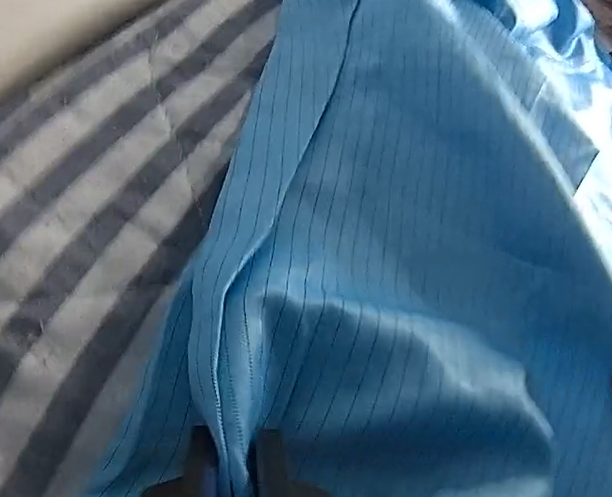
depth to pixel (x=239, y=383):
114 millimetres.
pixel (x=272, y=272) camera depth:
141 millimetres.
pixel (x=2, y=475) camera range:
104 millimetres.
nearer the camera, pixel (x=389, y=12) or pixel (x=268, y=17):
Pixel (x=389, y=12).
front-most of pixel (x=255, y=166), pixel (x=468, y=46):
Pixel (x=255, y=166).
pixel (x=255, y=166) to pixel (x=268, y=17) dist:
139 millimetres.
